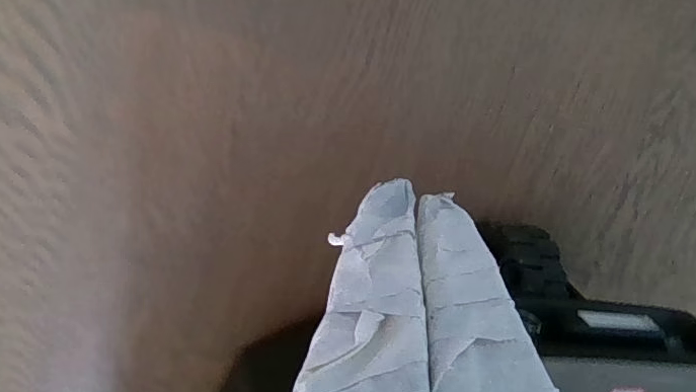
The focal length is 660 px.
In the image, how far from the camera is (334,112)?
1.979ft

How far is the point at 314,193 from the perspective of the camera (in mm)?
625

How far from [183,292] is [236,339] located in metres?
0.077

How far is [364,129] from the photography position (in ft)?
2.024

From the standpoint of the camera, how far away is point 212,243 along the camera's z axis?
0.613 meters

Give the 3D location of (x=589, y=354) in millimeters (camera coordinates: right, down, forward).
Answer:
(172, 113, 462)

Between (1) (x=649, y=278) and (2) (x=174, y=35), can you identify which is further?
(1) (x=649, y=278)

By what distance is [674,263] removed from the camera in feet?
2.600

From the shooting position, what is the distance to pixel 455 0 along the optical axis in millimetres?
597

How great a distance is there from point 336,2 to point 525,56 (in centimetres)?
19.3

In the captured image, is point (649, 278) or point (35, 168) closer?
point (35, 168)

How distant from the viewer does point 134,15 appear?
1.722 feet

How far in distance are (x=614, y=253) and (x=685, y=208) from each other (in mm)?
98

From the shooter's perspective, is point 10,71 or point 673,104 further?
point 673,104

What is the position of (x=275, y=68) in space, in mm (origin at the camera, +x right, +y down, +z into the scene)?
(-62, -108, 572)

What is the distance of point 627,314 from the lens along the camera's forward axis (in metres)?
0.521

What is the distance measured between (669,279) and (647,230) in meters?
0.085

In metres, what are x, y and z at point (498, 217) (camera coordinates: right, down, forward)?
(0.159, 0.023, 0.694)

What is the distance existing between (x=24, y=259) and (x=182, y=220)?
0.454ft

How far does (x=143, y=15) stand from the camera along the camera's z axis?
1.728ft

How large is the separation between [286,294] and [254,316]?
3.9 centimetres
